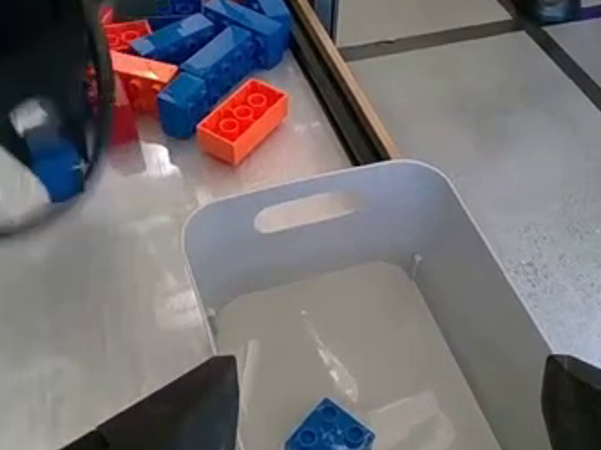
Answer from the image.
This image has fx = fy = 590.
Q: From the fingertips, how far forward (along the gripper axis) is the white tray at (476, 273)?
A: roughly 18 centimetres
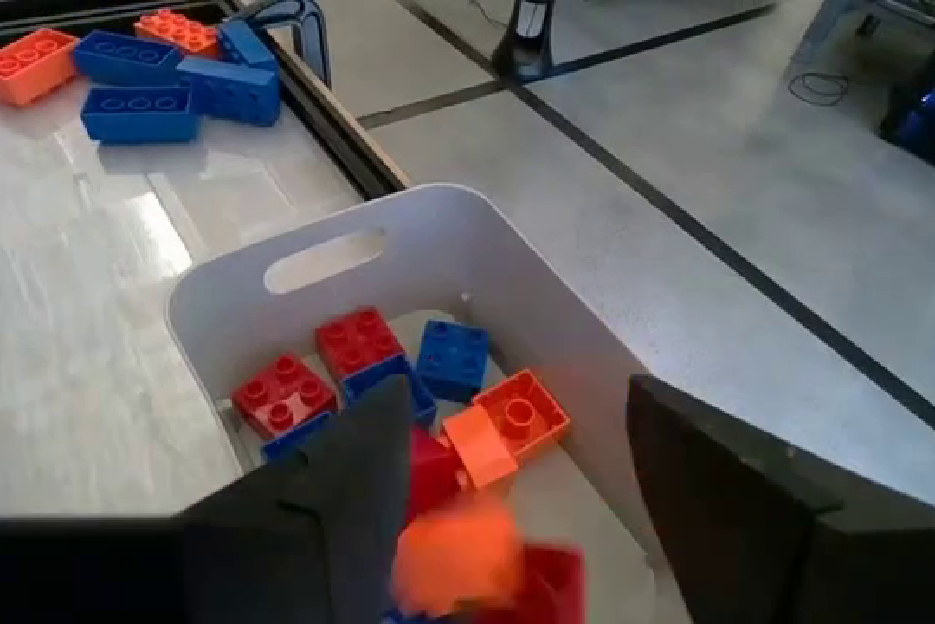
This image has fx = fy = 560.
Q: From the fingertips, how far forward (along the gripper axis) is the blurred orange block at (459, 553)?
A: roughly 4 centimetres
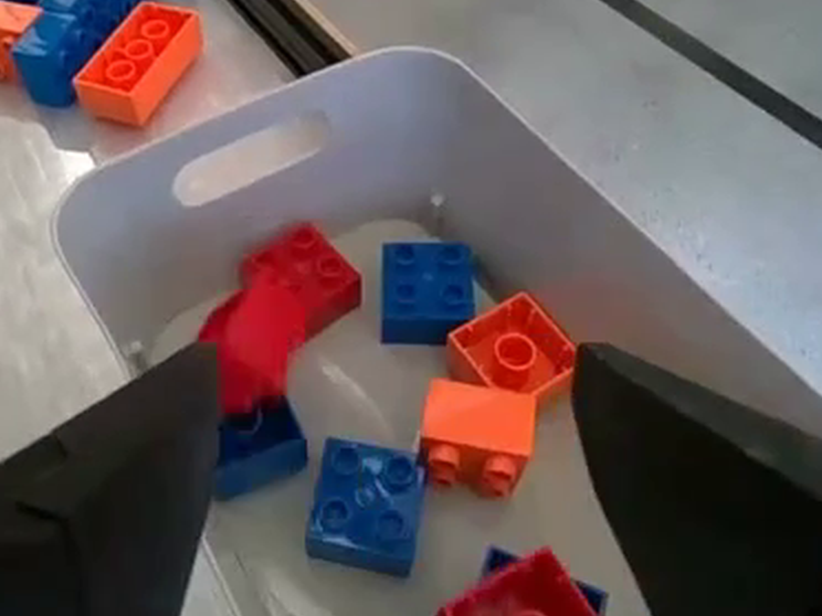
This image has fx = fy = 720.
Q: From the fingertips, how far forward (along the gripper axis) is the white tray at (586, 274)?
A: roughly 10 centimetres
